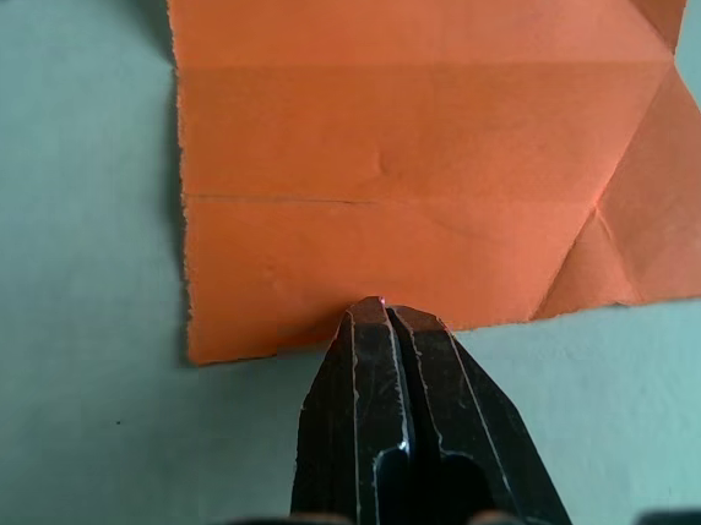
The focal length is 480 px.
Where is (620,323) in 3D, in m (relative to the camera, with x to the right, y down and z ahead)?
(0.065, 0.015, 0.114)

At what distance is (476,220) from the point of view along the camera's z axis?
0.371ft

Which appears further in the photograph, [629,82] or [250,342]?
[629,82]

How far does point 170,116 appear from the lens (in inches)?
4.50

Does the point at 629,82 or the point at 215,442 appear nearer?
the point at 215,442

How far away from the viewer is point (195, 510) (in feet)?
0.29

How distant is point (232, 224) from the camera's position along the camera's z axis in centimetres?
10.4

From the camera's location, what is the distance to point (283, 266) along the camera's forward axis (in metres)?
0.10

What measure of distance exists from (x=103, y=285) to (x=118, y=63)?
56 millimetres

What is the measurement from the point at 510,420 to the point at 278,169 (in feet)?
0.24

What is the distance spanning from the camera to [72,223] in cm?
10.2

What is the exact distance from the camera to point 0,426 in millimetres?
87

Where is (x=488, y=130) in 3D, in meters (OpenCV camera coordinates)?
(0.035, -0.034, 0.122)

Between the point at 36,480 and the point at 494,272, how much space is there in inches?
3.95

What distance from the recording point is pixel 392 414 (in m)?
0.06

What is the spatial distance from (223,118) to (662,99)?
12.3 centimetres

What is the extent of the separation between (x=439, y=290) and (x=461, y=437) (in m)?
0.05

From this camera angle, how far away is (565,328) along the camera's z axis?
0.11 m

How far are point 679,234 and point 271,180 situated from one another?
10.6 centimetres

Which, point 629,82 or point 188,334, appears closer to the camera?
point 188,334

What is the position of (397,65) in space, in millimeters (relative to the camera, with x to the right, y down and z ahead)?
(12, -51, 123)
